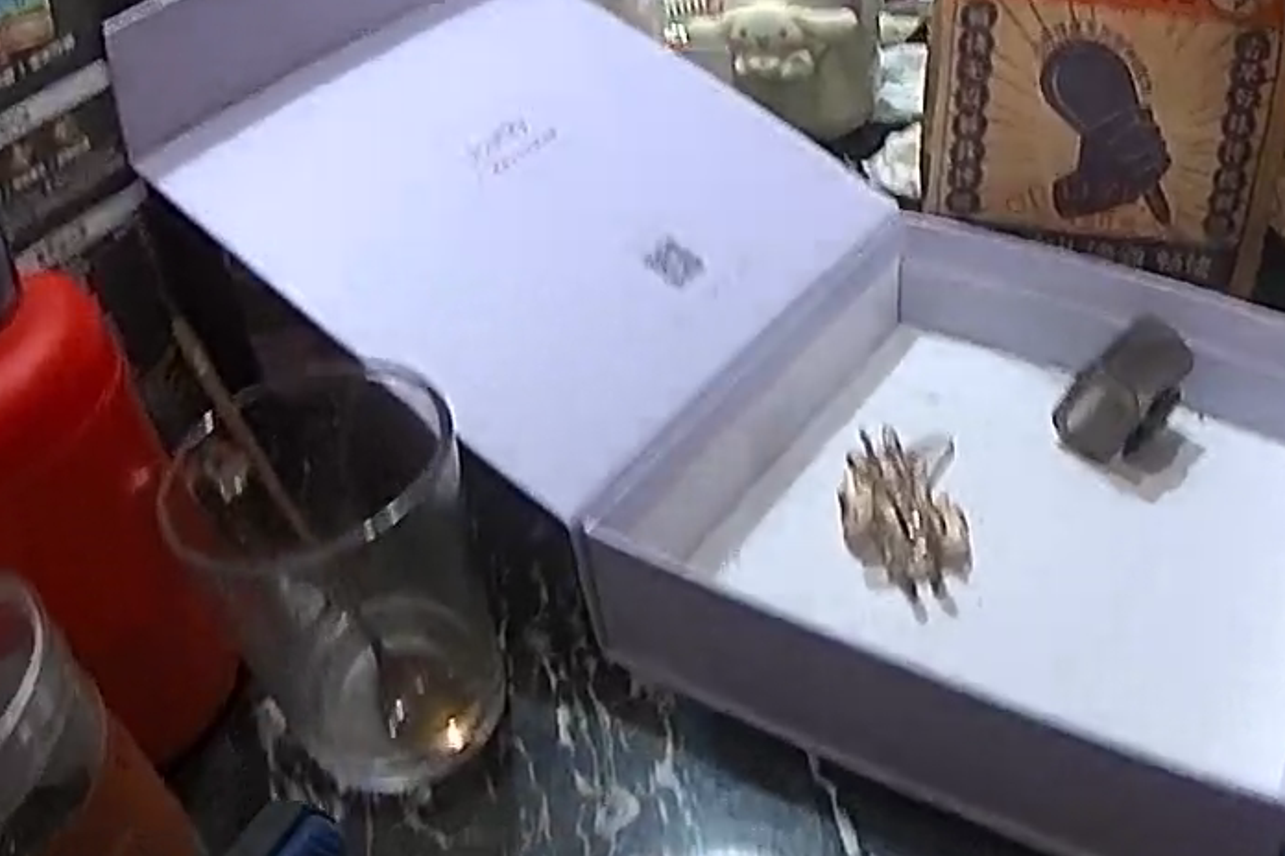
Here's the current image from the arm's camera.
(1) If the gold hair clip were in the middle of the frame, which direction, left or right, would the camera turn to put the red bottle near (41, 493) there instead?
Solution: left
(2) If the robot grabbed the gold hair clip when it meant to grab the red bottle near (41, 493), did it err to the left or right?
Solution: right
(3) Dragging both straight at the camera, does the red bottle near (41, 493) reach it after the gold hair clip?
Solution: no
